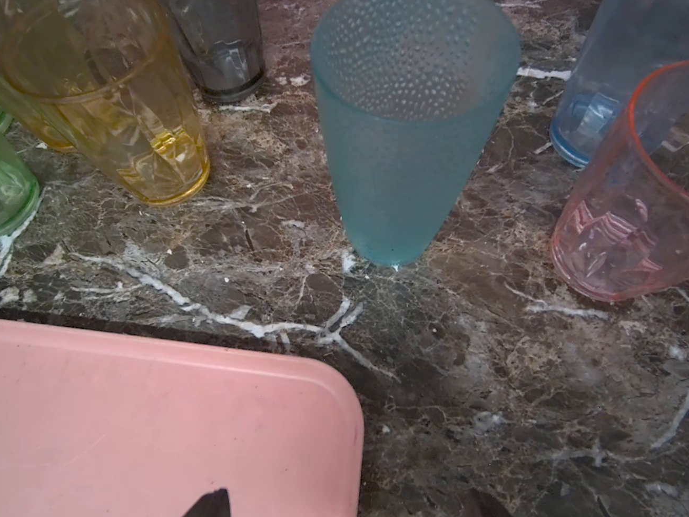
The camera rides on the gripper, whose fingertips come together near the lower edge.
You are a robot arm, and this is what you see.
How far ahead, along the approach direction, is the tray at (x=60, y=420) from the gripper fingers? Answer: 94 millimeters
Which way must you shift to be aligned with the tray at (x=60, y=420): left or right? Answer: left
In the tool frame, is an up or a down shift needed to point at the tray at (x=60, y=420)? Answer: down
